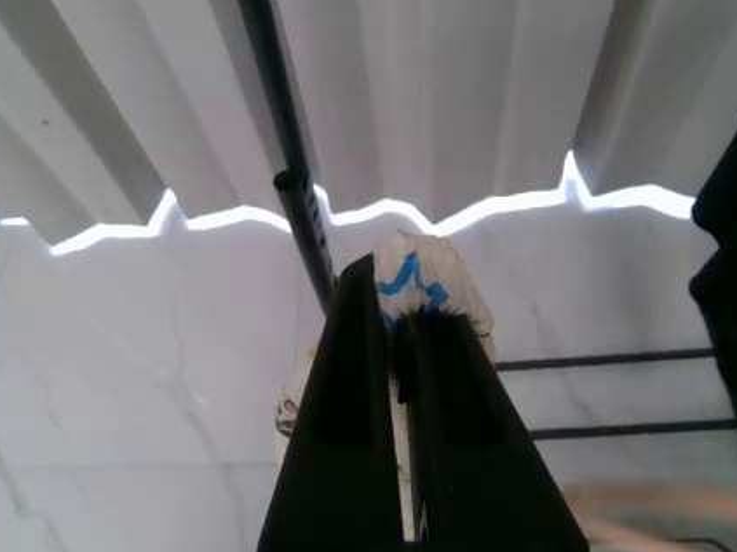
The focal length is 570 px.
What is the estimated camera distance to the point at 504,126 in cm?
112.0

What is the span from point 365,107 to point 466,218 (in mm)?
380

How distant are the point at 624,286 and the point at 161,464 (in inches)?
40.46

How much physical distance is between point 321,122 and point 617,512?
2.970 feet

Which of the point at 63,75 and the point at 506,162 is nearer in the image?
the point at 63,75

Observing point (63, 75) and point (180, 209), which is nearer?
point (63, 75)

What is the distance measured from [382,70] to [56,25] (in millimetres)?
542

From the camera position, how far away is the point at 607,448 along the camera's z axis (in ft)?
3.54

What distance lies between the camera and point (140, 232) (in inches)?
53.41

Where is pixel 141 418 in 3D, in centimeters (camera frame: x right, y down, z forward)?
(-47.2, 29.9, 114.7)

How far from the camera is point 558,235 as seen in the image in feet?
4.19

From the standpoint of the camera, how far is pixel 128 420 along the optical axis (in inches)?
45.13

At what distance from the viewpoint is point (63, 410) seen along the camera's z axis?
1.16 meters

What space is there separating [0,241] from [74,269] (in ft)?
0.76

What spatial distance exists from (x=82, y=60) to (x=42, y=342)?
64.9 cm

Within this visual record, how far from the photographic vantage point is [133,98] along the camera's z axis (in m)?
1.02

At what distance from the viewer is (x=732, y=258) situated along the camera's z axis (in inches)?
29.76

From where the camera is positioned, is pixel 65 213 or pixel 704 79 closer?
pixel 704 79

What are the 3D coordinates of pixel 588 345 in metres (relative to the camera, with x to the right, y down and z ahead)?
(0.447, 0.144, 1.171)

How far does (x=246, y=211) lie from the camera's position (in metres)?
1.34

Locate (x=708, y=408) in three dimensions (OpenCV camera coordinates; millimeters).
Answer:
(645, 253, 1096)
